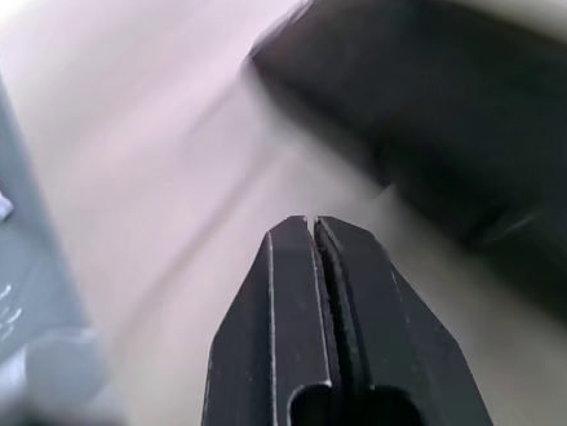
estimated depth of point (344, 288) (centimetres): 7.0
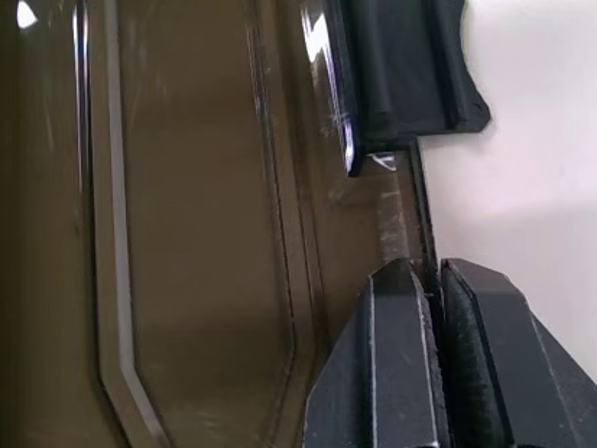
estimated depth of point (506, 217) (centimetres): 10.8
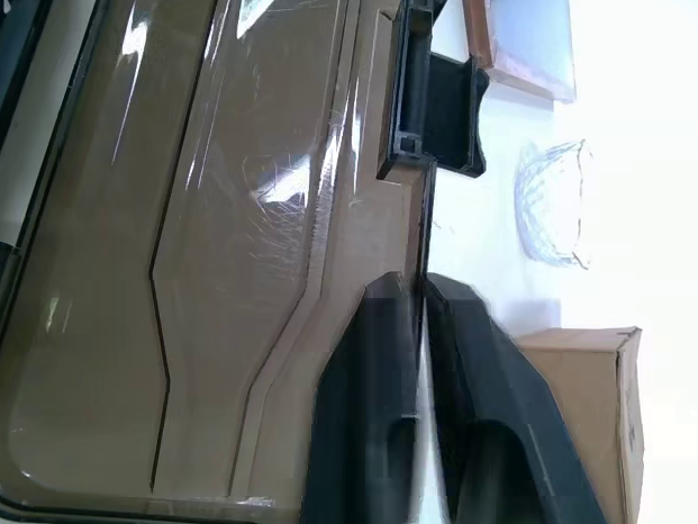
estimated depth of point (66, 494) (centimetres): 10.1
